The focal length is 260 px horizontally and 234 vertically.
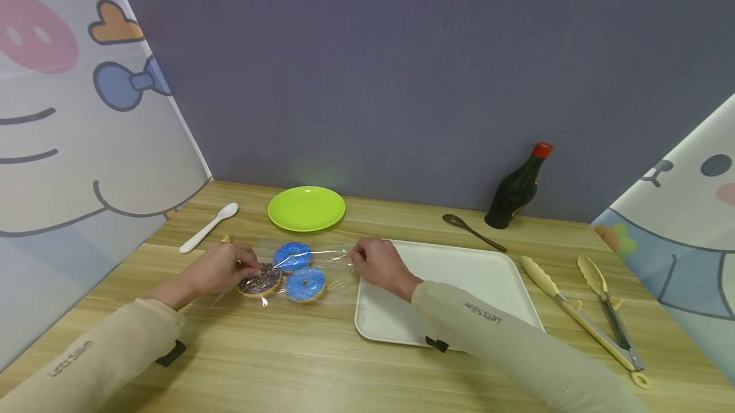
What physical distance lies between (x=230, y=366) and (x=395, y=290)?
25.0 centimetres

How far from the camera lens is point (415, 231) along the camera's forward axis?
59.7 cm

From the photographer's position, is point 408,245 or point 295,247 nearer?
point 295,247

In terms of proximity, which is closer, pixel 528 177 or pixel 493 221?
pixel 528 177

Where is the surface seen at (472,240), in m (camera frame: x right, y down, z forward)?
(0.232, 0.086, 0.585)

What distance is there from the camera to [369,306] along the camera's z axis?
43.0 centimetres

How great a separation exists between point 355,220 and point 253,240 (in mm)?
221

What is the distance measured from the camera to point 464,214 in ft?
2.168

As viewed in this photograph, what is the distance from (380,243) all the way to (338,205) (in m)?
0.216

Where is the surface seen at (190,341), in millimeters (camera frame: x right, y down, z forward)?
(-257, 214, 370)

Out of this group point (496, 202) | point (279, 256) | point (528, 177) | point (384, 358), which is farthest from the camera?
point (496, 202)

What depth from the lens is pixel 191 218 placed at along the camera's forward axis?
55.6cm

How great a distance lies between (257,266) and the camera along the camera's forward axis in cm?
43.6

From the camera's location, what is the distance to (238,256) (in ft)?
1.287

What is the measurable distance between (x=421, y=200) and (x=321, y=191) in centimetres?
25.2

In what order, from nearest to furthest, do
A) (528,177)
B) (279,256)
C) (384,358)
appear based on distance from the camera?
(384,358)
(279,256)
(528,177)

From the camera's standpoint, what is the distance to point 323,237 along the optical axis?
0.551m

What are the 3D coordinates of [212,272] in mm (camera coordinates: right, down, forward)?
(-214, 100, 352)

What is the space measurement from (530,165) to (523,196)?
7.8cm

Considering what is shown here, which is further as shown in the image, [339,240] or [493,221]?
[493,221]

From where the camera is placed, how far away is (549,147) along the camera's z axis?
0.494 meters

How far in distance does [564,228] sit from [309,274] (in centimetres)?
61.8

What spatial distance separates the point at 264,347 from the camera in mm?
373
